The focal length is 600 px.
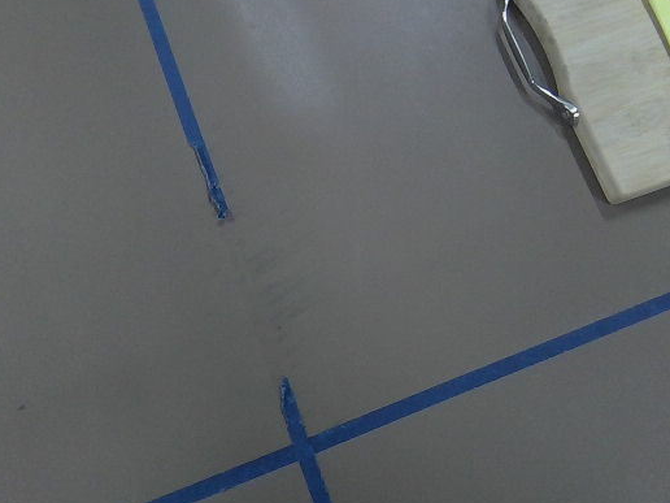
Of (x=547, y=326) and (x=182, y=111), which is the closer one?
(x=547, y=326)

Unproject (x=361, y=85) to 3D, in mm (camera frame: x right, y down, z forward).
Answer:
(18, -111, 404)

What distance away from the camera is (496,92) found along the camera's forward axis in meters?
0.40

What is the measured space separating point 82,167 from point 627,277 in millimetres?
352

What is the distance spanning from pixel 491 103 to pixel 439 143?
0.153 ft

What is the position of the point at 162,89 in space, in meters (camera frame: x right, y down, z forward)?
(-0.112, -0.106, 0.401)

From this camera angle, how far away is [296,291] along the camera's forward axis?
0.37 meters

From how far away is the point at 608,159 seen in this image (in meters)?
0.38

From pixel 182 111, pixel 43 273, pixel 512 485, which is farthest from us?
pixel 182 111

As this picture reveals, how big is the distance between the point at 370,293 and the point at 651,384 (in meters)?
0.18

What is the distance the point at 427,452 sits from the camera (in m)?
0.35

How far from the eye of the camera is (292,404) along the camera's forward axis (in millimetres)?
357

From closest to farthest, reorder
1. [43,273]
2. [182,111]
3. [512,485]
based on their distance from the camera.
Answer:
[512,485] → [43,273] → [182,111]

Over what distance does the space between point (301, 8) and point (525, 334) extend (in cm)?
26.3

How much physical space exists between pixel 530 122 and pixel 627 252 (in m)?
0.11

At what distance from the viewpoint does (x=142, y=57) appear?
40.6 cm

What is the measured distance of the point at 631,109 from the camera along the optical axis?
1.269 ft

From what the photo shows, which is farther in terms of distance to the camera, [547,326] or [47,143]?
[47,143]

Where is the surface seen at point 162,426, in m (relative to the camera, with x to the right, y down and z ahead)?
(-0.099, 0.102, 0.354)

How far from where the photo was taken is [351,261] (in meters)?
0.38

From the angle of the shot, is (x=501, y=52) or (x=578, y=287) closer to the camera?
(x=578, y=287)

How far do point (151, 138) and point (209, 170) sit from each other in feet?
0.14

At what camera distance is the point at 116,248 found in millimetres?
377
